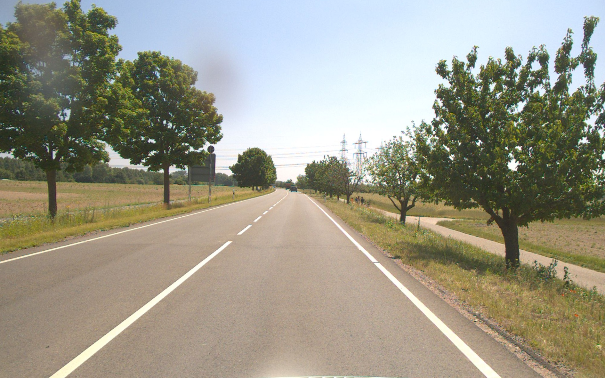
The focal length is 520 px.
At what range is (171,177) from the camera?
3706cm

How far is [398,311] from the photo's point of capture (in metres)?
6.50

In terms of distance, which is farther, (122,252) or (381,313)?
(122,252)

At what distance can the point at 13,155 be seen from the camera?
2057 cm

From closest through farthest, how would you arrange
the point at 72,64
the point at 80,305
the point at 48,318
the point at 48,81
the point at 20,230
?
the point at 48,318 < the point at 80,305 < the point at 20,230 < the point at 48,81 < the point at 72,64

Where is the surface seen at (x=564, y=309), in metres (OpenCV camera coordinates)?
(3.72, 1.64, 7.32)

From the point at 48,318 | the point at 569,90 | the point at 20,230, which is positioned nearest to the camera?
the point at 48,318

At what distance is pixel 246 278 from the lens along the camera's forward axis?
28.5 ft

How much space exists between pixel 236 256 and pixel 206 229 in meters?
6.76

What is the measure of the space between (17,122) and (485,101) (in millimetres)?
17366

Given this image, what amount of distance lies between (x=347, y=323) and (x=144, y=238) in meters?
10.0

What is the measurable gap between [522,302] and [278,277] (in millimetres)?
3797

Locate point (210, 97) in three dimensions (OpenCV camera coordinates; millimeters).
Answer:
(-6500, -6164, 36629)

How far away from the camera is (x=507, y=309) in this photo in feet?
21.8

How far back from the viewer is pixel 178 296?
284 inches

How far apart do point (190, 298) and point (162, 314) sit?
99 cm

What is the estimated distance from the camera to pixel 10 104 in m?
18.5

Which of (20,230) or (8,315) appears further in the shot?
(20,230)

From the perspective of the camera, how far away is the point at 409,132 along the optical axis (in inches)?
1103

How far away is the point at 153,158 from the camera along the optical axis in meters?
34.5

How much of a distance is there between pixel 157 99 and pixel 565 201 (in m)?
29.4

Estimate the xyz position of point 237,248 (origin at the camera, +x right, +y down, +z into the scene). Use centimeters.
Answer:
(-159, 140, 1276)

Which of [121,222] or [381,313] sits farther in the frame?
[121,222]
